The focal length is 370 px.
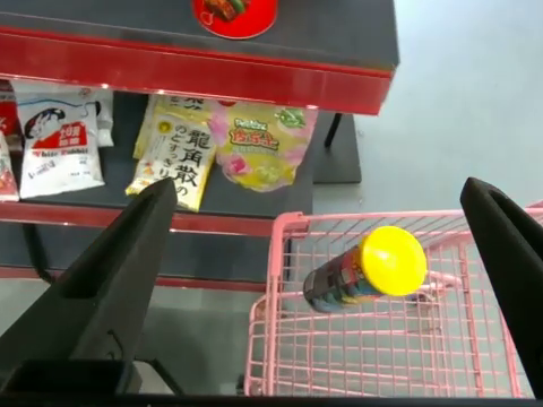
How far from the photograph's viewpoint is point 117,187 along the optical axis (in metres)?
0.677

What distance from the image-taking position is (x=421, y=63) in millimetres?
1546

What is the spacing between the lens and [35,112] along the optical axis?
0.662m

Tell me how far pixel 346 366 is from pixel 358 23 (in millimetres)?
938

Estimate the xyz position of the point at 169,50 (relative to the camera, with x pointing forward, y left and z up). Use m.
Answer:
(0.279, 0.075, 0.112)

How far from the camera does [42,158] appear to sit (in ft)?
2.150

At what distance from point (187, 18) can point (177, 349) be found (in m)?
0.965

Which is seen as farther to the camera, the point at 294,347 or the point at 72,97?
the point at 294,347

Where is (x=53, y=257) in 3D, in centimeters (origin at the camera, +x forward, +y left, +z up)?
(102.4, 58.2, -14.5)

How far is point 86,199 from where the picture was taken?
66.9 centimetres

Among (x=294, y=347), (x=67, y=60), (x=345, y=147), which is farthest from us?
(x=345, y=147)

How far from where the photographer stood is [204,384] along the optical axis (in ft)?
3.384

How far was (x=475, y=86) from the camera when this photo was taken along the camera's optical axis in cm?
153.9

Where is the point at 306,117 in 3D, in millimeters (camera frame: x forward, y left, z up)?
(536, -49, 123)

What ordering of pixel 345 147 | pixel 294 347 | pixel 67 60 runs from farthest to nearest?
pixel 345 147 → pixel 294 347 → pixel 67 60

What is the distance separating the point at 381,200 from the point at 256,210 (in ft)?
2.460

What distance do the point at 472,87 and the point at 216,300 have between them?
1338 millimetres

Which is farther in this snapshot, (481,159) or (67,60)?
(481,159)

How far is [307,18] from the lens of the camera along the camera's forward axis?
29.5 cm

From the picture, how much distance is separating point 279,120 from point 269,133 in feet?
0.093

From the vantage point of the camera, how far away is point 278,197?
684 millimetres

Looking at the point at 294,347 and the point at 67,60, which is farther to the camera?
the point at 294,347

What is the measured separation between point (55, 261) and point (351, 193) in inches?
35.96
